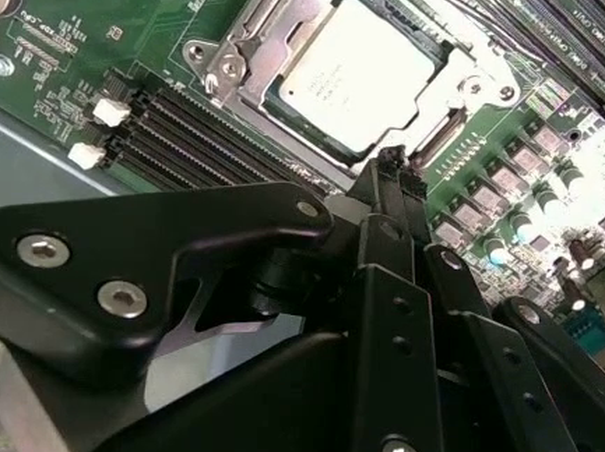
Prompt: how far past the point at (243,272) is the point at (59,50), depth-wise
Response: 8.9 centimetres.

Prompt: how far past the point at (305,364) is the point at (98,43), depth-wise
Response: 11.4 centimetres.

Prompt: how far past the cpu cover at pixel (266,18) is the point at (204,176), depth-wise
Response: 3.8 centimetres.

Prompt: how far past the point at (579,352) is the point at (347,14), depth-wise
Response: 6.7 centimetres.

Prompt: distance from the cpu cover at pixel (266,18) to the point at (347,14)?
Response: 2.6 centimetres.

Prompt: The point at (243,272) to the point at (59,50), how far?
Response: 13.5 centimetres.

